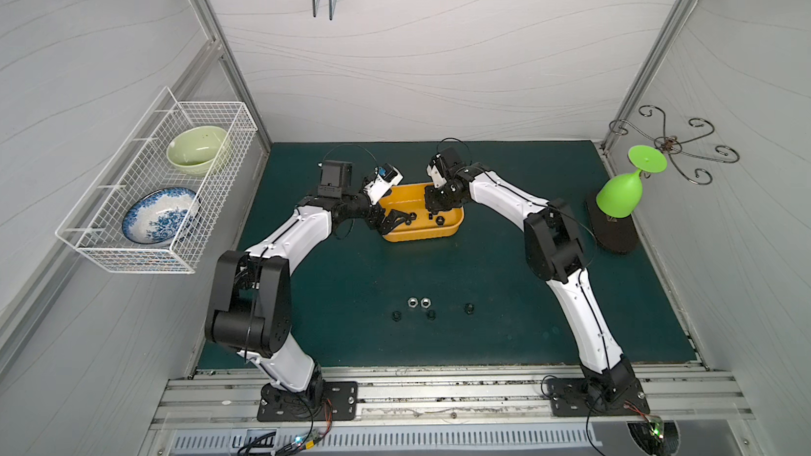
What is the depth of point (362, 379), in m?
0.787
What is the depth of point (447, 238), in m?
0.996
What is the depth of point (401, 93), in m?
1.140
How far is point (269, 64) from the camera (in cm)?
101.7
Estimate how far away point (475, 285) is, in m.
0.920
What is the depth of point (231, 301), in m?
0.468
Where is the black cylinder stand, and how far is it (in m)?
(625, 234), 0.998 m
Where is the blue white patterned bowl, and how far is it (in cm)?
(160, 217), 65.5 cm
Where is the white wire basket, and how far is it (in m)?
(159, 202), 0.649 m
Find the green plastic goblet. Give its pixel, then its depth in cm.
(620, 196), 80.3 cm
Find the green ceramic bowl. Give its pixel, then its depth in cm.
(192, 151), 73.2 cm
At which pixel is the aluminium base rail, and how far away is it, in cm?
(390, 395), 76.4 cm
